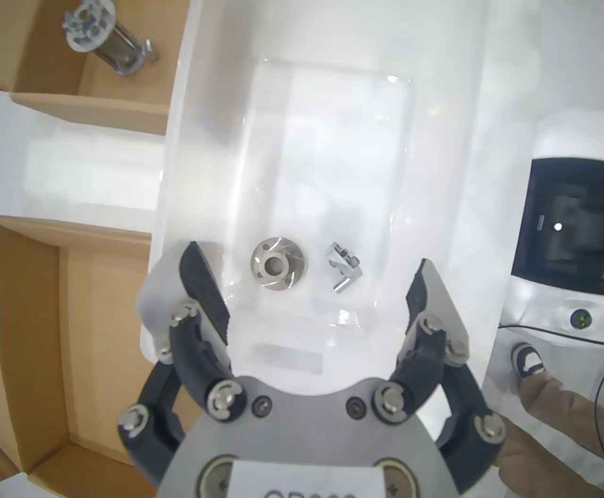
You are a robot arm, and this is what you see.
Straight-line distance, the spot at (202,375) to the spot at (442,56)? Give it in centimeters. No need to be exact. Estimated: 34 centimeters.
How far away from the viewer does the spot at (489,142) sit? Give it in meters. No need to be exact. Looks like 0.22 meters.
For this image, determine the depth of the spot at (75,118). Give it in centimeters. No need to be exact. About 23 centimeters from the camera.
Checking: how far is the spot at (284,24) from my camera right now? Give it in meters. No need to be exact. Its depth is about 0.23 meters.
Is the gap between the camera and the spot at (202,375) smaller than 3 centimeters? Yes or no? no
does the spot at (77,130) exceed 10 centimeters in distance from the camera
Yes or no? yes
